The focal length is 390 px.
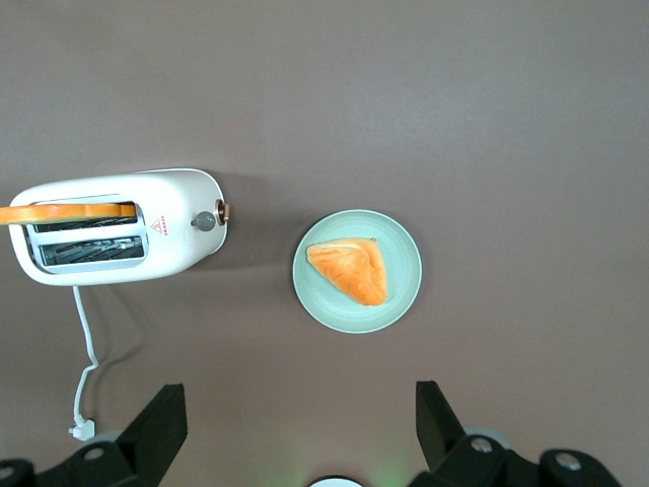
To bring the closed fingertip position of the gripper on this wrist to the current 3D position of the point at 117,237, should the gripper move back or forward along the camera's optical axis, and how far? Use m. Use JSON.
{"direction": "forward", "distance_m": 0.320}

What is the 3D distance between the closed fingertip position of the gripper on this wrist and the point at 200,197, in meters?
0.405

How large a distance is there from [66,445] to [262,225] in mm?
553

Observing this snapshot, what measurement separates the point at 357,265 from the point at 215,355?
0.297 m

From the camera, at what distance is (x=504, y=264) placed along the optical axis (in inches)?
24.57

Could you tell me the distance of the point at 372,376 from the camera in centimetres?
66.8

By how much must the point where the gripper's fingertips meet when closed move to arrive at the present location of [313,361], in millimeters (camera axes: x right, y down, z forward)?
(-16, 146, 511)

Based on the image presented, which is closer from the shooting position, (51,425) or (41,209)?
(41,209)

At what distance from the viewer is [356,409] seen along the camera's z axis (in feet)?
2.234

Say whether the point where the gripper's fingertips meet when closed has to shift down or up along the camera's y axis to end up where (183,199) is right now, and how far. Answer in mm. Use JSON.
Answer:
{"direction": "up", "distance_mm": 107}

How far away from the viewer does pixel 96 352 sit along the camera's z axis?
2.203 ft

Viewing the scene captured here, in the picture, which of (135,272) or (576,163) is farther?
(576,163)

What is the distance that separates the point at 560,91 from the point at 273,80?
42.4cm

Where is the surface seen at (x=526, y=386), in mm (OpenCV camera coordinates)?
(339, 243, 665)

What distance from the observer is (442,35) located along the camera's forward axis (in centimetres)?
56.0

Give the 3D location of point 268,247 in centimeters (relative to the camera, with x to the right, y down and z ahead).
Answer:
(-9.7, 0.4, 62.8)

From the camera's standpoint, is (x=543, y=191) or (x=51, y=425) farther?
(x=51, y=425)

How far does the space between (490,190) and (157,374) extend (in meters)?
0.634

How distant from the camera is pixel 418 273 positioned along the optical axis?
0.615 meters

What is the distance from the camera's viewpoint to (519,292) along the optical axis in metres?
0.633

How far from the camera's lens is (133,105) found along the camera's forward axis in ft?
1.933

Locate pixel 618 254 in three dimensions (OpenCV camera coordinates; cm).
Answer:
(46.1, 1.5, 61.6)

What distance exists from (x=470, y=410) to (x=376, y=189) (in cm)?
41.8

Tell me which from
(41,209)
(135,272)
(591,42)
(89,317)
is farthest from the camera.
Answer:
(89,317)

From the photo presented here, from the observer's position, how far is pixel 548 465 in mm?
90

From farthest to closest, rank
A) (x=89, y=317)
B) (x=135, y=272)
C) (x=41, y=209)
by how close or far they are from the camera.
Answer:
1. (x=89, y=317)
2. (x=135, y=272)
3. (x=41, y=209)

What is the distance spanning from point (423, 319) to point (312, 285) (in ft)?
0.628
